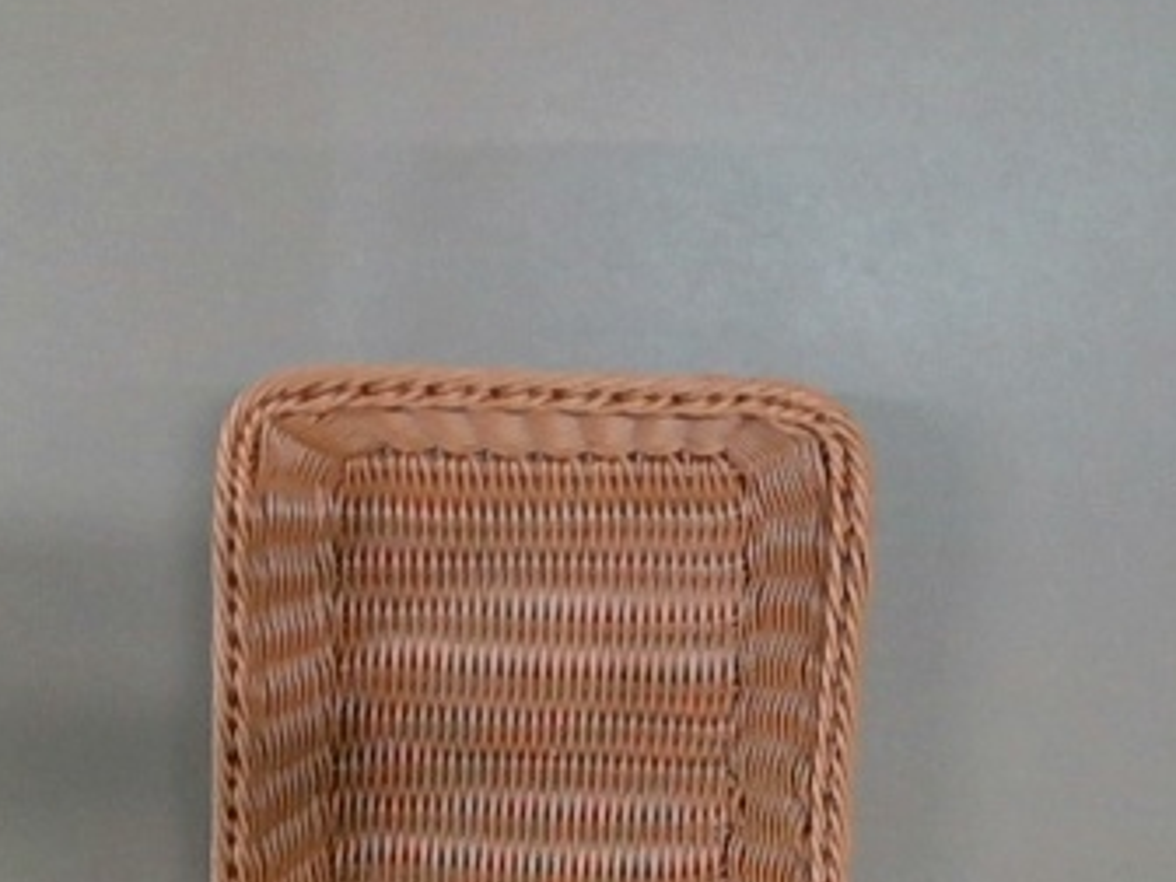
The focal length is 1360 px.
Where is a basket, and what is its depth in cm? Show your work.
Location: (540, 621)
Endpoints: (218, 794), (844, 810)
Apparent span = √((844 - 218)² + (810 - 794)²) = 626 px
True span ≈ 24.1 cm
Depth = focal length × true span / apparent span = 1360 × 24.1 / 626 = 52.4 cm
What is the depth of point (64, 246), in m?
0.557
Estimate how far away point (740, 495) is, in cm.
55.8
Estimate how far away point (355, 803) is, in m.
0.576
